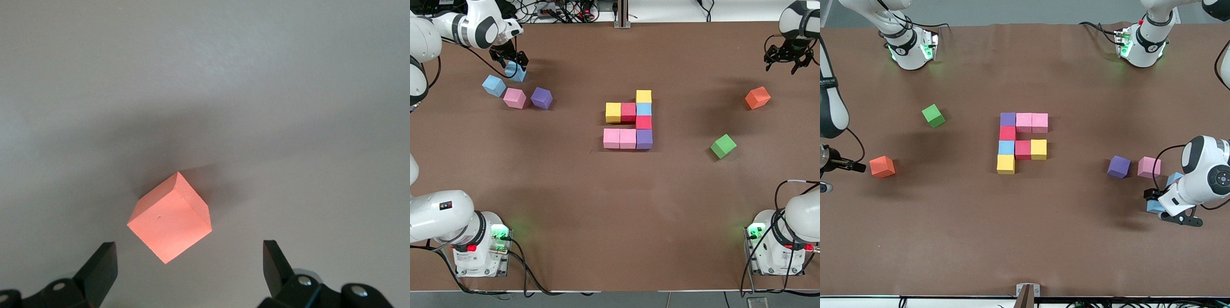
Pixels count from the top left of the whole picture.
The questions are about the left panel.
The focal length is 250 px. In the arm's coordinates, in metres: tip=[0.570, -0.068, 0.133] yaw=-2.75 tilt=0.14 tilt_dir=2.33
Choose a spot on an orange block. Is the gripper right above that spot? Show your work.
Orange block: at (169, 217)
Spot straight below the gripper: (190, 176)
Offset right in the image ~ -0.023 m
Offset up in the image ~ -0.023 m
Image right, in the arm's axes = (cos(yaw), sin(yaw)) = (cos(-2.75), sin(-2.75)) = (-0.924, -0.382)
Image up, in the arm's axes = (-sin(yaw), cos(yaw)) = (0.382, -0.924)
Move = offset right * image right + offset up * image up = -0.023 * (-0.924, -0.382) + (-0.023) * (0.382, -0.924) = (0.012, 0.030) m
Target = tip + move = (0.570, -0.068) + (0.012, 0.030) = (0.582, -0.038) m
Distance to move = sqrt(0.012**2 + 0.030**2) = 0.032 m
Lined up (within 0.02 m)? 0.032 >= 0.02, so no
